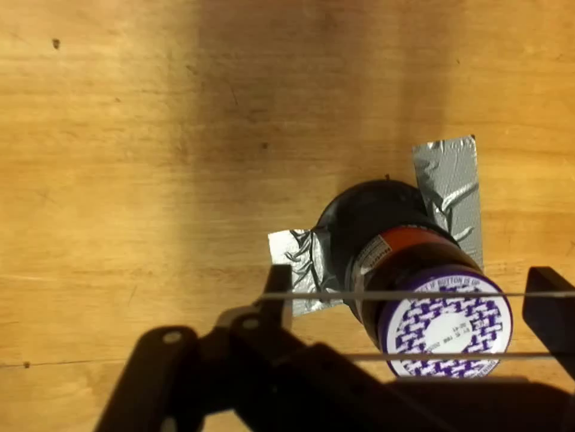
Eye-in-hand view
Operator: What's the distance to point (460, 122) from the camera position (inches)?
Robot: 12.4
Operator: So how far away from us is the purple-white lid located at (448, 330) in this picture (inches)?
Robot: 7.9
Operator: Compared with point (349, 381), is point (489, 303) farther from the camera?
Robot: yes
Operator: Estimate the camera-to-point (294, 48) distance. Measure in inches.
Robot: 11.7
